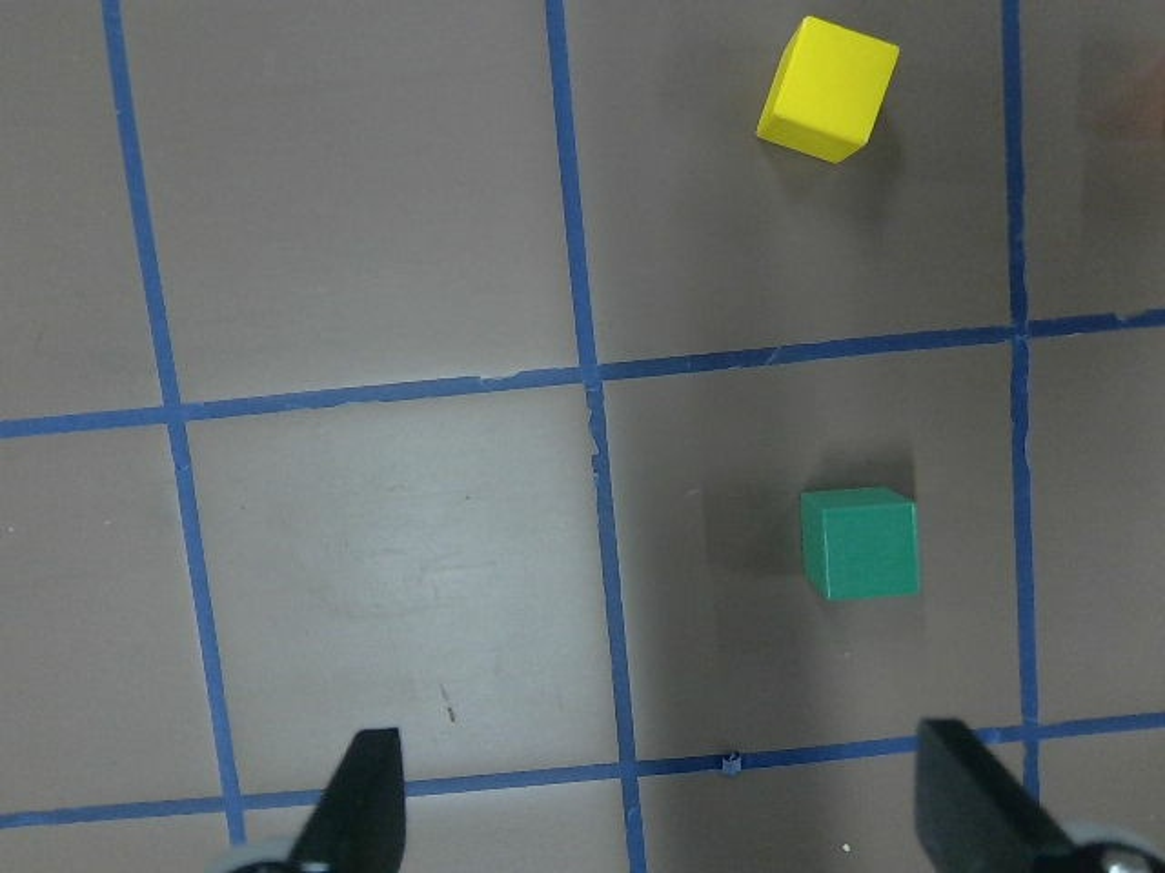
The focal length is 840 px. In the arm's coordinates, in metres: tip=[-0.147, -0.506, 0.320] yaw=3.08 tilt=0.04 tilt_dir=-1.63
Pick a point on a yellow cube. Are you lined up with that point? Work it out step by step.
Yellow cube: at (834, 71)
Where the gripper would land: (613, 495)
Offset right in the image ≈ 0.109 m
Offset up in the image ≈ 0.213 m
Image right, in the arm's axes = (cos(yaw), sin(yaw)) = (cos(3.08), sin(3.08)) = (-0.998, 0.062)
Image up, in the arm's axes = (-sin(yaw), cos(yaw)) = (-0.062, -0.998)
Move = offset right × image right + offset up × image up = 0.109 × (-0.998, 0.062) + 0.213 × (-0.062, -0.998) = (-0.122, -0.206) m
New position = tip + move = (-0.147, -0.506) + (-0.122, -0.206) = (-0.269, -0.712) m
Length of the move = √((-0.122)² + (-0.206)²) = 0.239 m
Lined up (within 0.02 m)? 0.239 ≥ 0.02, so no
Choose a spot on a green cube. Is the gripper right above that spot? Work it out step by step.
Green cube: at (860, 531)
Where the gripper would land: (613, 495)
Offset right in the image ≈ 0.126 m
Offset up in the image ≈ -0.014 m
Image right, in the arm's axes = (cos(yaw), sin(yaw)) = (cos(3.08), sin(3.08)) = (-0.998, 0.062)
Image up, in the arm's axes = (-sin(yaw), cos(yaw)) = (-0.062, -0.998)
Move = offset right × image right + offset up × image up = 0.126 × (-0.998, 0.062) + (-0.014) × (-0.062, -0.998) = (-0.125, 0.022) m
New position = tip + move = (-0.147, -0.506) + (-0.125, 0.022) = (-0.272, -0.484) m
Length of the move = √((-0.125)² + 0.022²) = 0.127 m
Lined up (within 0.02 m)? 0.127 ≥ 0.02, so no
